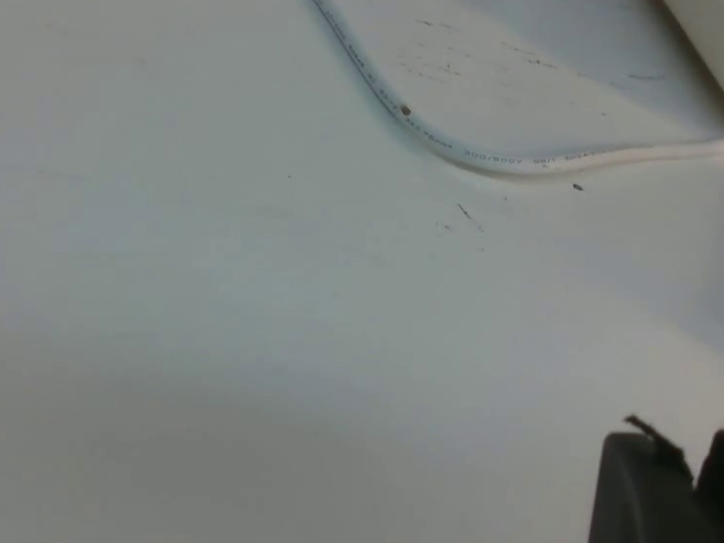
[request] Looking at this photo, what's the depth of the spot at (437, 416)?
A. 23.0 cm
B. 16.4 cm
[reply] A
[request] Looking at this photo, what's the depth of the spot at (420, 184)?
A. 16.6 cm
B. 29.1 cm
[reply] B
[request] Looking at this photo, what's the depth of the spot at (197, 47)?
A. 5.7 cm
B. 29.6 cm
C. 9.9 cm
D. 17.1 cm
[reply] B
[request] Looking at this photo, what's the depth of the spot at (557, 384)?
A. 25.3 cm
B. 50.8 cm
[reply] A
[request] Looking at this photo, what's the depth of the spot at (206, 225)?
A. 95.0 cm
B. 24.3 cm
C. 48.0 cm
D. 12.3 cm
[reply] B
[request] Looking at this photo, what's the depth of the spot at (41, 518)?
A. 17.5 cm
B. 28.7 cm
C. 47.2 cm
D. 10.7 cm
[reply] A
